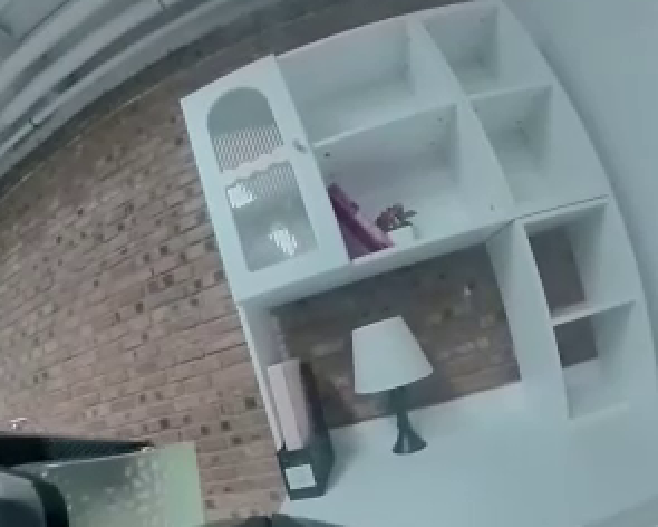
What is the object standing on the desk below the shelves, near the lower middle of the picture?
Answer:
A table lamp
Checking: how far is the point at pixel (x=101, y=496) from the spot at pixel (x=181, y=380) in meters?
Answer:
The spot at pixel (x=181, y=380) lies at a distance from the point at pixel (x=101, y=496) of about 1.172 m.
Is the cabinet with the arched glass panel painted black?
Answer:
No, the cabinet is white.
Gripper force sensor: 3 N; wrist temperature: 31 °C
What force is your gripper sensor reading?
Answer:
3 N
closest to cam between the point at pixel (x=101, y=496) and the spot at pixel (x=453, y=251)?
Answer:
Depth-wise, of the point at pixel (x=101, y=496) and the spot at pixel (x=453, y=251), the nearer is the point at pixel (x=101, y=496).
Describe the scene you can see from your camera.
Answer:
A white desk with a shelving hutch stands against a brick-patterned wall, seen at a tilt. The hutch has a cabinet door with an arched glass panel and several mostly empty compartments, with a small potted plant and a purplish-red object in one of them. Other items are on the desk below, and part of some dark equipment shows at the lower left.
